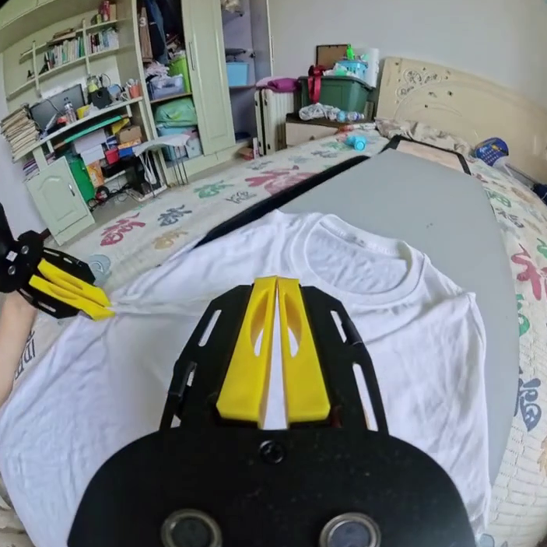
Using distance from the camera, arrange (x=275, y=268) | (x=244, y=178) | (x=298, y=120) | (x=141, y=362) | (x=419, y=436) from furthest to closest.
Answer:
1. (x=298, y=120)
2. (x=244, y=178)
3. (x=275, y=268)
4. (x=141, y=362)
5. (x=419, y=436)

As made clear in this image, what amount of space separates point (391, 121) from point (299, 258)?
214.5 centimetres

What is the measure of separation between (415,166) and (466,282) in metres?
0.856

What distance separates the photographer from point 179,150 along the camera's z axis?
2.760m

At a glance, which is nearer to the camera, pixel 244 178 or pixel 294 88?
pixel 244 178

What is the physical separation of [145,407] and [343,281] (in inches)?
14.58

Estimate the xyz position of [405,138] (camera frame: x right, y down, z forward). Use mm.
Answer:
(1114, -1151, 1458)

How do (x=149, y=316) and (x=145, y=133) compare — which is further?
(x=145, y=133)

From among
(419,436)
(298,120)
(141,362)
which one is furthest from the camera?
(298,120)

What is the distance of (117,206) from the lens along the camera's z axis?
2527mm

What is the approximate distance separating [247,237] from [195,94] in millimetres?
3207

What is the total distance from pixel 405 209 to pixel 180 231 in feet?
2.151

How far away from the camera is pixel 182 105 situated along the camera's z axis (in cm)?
236.6

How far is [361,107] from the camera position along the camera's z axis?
1973 millimetres

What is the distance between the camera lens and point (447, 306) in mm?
296

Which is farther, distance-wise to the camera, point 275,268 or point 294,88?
point 294,88

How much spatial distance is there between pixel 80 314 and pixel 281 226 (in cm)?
47.8

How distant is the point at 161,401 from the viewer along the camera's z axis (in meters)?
0.235

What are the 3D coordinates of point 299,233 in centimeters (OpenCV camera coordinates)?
(5.7, -9.1, 48.1)

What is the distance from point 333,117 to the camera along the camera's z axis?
6.053 feet

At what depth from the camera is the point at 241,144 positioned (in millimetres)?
3327

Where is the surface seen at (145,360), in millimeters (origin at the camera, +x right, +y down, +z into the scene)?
(-191, 128, 277)

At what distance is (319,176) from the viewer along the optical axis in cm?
78.1
